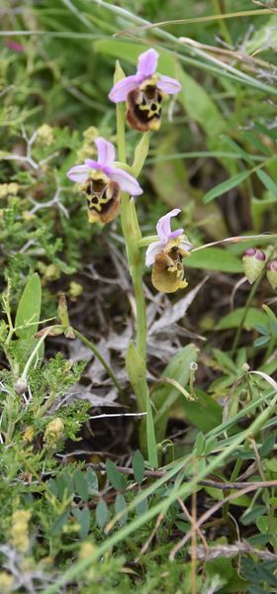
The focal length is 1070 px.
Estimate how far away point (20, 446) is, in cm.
33.8
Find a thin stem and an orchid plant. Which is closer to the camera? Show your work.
Thin stem: pixel (244, 315), depth: about 40.6 cm
Orchid plant: pixel (121, 197), depth: about 36.3 cm
Comparison: 36.3 < 40.6
Answer: orchid plant
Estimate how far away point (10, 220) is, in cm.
41.3
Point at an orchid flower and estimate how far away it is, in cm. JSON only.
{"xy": [103, 183], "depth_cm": 35.1}
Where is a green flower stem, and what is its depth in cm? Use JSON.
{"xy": [138, 288], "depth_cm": 36.9}
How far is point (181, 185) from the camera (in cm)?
50.4
